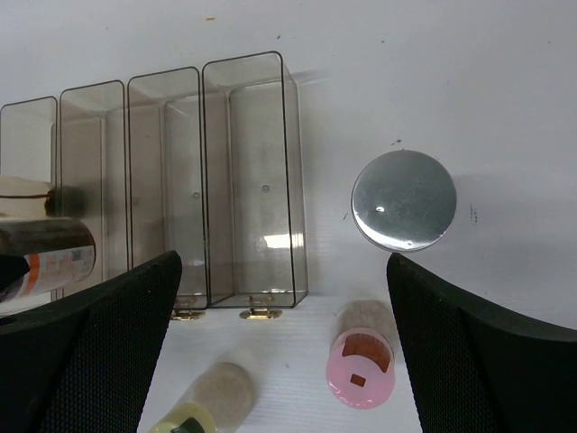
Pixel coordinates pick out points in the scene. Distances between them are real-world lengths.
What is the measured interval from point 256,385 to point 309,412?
5.9 centimetres

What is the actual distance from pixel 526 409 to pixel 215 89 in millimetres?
383

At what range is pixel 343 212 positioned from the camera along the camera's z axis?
13.87 inches

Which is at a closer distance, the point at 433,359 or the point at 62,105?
the point at 433,359

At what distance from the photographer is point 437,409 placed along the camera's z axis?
94 mm

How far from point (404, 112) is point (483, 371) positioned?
1.023 ft

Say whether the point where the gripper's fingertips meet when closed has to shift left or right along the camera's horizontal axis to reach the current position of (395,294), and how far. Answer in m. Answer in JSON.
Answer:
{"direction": "right", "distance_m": 0.044}

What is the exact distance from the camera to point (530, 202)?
12.45 inches

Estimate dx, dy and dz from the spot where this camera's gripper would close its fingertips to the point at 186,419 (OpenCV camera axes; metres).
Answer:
(-0.080, 0.141, 0.124)

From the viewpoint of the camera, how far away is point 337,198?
1.163 feet

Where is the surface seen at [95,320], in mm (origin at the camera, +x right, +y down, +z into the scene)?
(-50, 27, 87)

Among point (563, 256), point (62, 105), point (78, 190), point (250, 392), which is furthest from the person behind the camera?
point (78, 190)

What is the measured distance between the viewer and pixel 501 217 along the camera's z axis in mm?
321

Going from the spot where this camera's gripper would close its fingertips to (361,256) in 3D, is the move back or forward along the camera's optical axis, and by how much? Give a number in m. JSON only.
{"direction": "forward", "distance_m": 0.197}

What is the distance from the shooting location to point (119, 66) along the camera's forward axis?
16.55 inches

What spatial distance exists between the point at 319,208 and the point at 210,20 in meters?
0.249

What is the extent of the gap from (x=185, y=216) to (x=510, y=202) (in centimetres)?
32.6

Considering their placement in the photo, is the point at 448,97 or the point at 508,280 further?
the point at 448,97

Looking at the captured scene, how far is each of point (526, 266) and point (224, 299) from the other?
0.926 ft

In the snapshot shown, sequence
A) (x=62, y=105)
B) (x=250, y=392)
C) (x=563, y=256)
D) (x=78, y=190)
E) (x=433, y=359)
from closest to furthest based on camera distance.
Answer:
1. (x=433, y=359)
2. (x=563, y=256)
3. (x=250, y=392)
4. (x=62, y=105)
5. (x=78, y=190)

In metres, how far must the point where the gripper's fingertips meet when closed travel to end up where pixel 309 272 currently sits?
0.212

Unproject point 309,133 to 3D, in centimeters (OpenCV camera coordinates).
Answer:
(1.4, -8.3, 36.5)

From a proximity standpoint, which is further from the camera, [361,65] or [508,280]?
[361,65]

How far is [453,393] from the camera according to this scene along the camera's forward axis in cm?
8.5

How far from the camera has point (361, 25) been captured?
36.0 cm

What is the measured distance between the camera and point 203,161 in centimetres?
38.9

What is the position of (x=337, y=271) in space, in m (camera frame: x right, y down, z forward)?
(0.041, 0.057, 0.350)
